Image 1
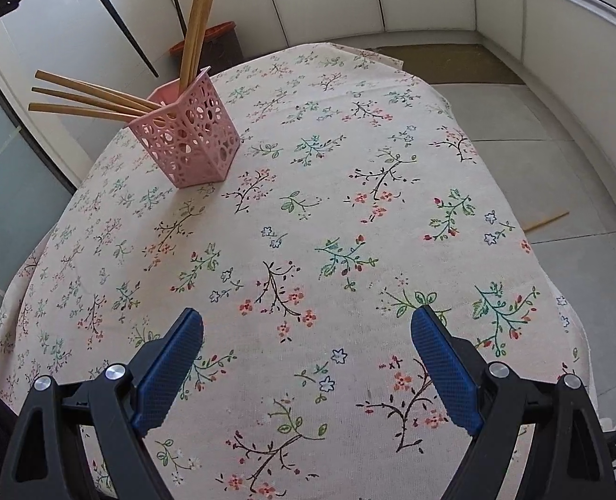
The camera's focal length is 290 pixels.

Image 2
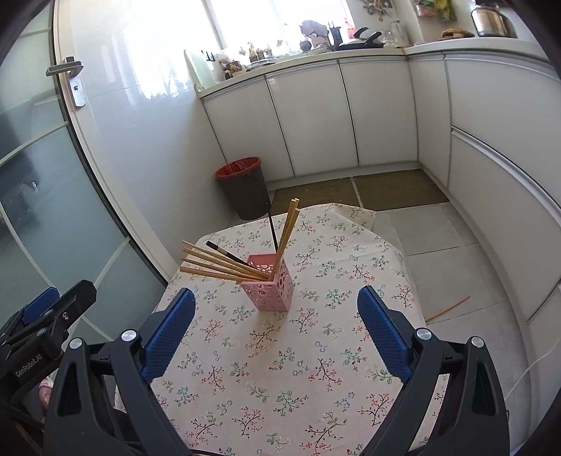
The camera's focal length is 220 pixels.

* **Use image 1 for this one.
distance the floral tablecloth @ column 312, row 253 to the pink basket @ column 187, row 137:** 15.9 cm.
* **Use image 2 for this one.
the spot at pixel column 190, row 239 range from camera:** 92.7 cm.
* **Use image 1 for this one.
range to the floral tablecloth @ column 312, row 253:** 21.0 cm.
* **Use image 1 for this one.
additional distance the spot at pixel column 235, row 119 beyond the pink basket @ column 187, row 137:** 11.9 cm.
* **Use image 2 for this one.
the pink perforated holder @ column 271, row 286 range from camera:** 36.7 cm.
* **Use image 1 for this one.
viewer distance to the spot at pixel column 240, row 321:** 19.5 cm.
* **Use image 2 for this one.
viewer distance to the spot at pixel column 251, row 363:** 34.2 cm.
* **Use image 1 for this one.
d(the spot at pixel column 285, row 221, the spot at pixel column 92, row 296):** 22.7 cm.
